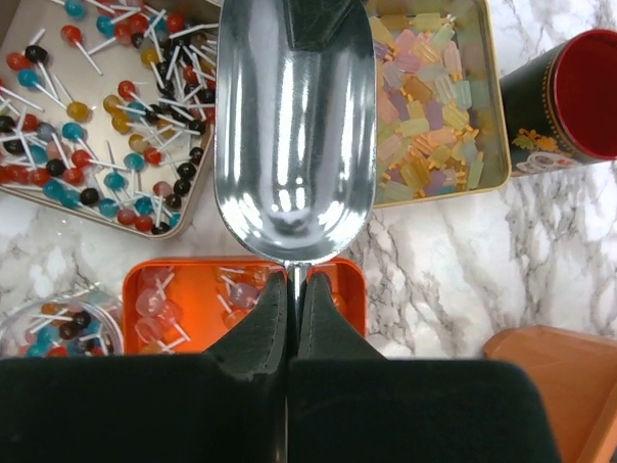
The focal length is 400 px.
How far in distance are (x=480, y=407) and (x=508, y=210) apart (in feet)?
1.42

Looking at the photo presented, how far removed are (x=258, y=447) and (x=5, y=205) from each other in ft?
1.17

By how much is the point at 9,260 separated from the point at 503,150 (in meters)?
0.43

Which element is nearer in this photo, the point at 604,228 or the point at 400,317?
the point at 400,317

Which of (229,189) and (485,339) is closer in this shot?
(229,189)

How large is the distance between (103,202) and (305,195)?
0.25 meters

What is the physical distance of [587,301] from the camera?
43.5cm

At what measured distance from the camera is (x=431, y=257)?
0.40 m

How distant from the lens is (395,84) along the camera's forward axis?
14.69 inches

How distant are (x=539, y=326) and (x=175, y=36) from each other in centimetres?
42.5

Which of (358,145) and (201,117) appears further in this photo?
(201,117)

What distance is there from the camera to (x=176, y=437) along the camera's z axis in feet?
0.11

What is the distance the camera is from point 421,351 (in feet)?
1.29

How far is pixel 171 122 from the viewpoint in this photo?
339 mm

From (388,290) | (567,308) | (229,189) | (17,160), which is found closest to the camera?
(229,189)

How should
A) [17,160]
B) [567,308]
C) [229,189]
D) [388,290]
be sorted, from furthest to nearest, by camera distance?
[567,308] → [388,290] → [17,160] → [229,189]

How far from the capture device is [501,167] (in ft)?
1.18

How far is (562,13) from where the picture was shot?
1.412 feet

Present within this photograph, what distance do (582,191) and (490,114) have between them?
167 millimetres

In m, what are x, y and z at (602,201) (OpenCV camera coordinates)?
(0.332, -0.034, 0.440)

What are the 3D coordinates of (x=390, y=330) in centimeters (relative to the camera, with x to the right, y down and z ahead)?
(8.0, 9.6, 38.8)

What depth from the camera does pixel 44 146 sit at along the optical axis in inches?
12.67

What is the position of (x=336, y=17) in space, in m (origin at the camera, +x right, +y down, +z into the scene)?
(0.010, -0.076, 0.142)
